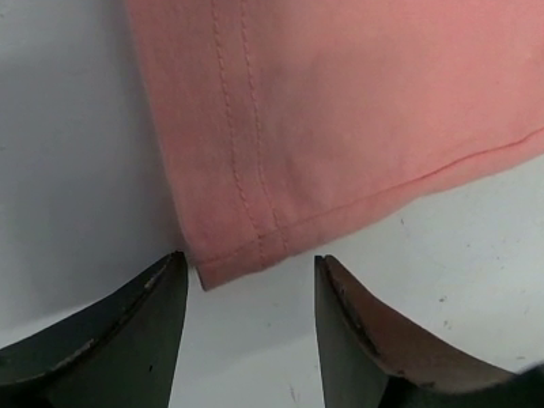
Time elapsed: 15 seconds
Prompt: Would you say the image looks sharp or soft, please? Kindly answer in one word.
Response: Soft

Prompt: Depth order question: does pixel (339, 316) come after the salmon-pink t-shirt at (418, 36) going away from the camera?
Response: No.

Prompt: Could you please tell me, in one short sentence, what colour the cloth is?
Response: The cloth is salmon pink.

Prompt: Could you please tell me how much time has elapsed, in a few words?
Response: 15 seconds

Prompt: What's the length of the vector from pixel (487, 112) to the salmon-pink t-shirt at (418, 36)?
Response: 0.037 m.

Prompt: What's the depth of pixel (230, 253) in this frame?
Response: 0.149 m.

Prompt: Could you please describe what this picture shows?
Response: A piece of stitched fabric lies on a pale surface, with its corner between the two dark jaws of a gripper.

